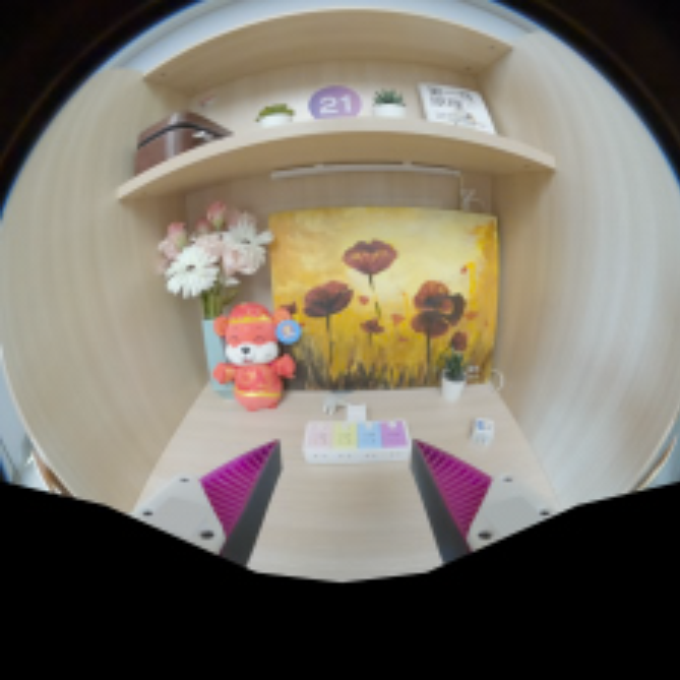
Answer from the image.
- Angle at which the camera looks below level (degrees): 27
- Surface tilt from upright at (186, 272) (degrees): 54
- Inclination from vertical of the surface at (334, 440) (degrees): 89
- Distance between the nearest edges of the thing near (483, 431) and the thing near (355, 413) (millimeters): 209
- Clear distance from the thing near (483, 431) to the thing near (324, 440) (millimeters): 131
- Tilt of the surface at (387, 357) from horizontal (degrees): 78
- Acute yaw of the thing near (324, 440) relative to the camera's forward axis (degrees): 87
